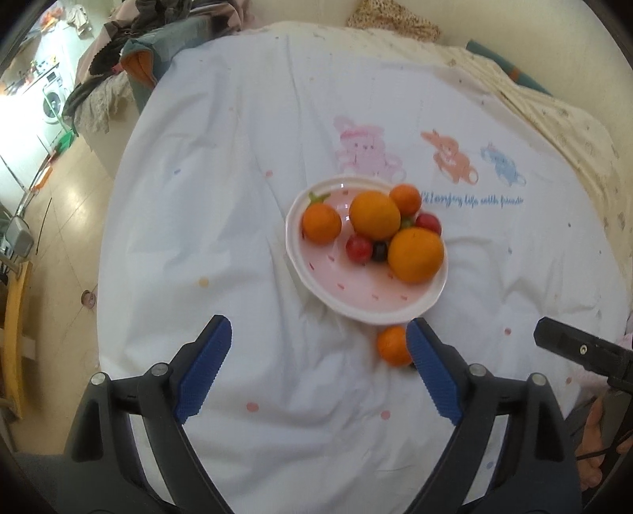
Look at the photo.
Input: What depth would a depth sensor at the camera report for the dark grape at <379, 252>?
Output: It's roughly 26.8cm from the lens.
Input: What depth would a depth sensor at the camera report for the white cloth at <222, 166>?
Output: Somewhere near 29.8cm.
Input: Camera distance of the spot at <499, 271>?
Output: Looks like 28.2cm.
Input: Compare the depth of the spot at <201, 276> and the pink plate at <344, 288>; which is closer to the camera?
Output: Going with the spot at <201, 276>.
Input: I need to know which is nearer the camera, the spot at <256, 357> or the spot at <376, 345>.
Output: The spot at <256, 357> is in front.
